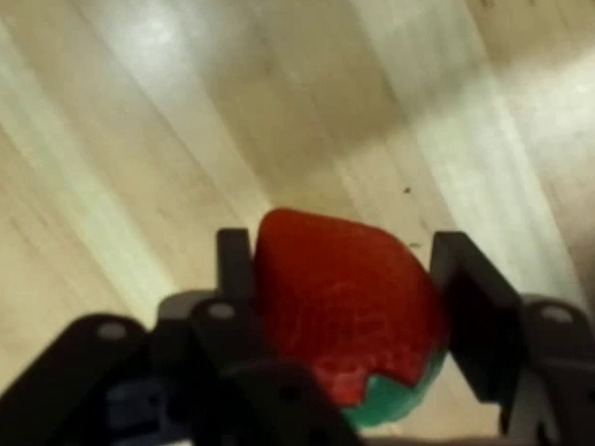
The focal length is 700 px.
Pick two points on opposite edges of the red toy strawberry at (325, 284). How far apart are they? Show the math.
True size ≈ 5.1 cm
Edges: (260, 223), (424, 376)
Size in the image = √((424 - 260)² + (376 - 223)²) = 224 px
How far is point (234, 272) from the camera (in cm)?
14.1
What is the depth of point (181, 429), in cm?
11.9
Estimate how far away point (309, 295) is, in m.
0.147
